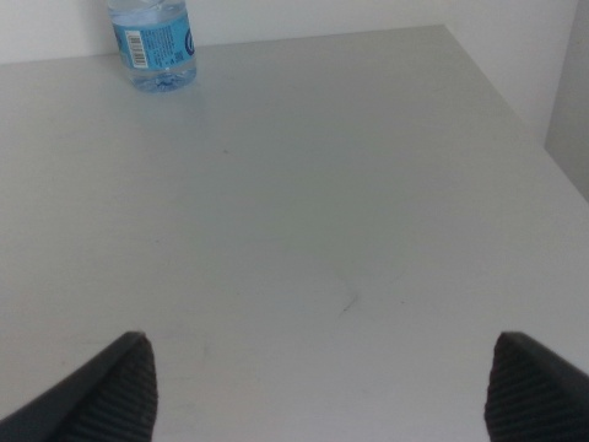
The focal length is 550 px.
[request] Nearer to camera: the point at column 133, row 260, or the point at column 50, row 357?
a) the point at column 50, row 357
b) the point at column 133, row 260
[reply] a)
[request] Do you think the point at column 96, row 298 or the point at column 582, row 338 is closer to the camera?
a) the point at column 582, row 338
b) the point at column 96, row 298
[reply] a)
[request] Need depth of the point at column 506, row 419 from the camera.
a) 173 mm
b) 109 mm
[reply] b)
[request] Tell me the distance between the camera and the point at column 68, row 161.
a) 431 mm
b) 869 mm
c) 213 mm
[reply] a)
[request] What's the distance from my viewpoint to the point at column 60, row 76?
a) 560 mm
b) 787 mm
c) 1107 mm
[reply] a)
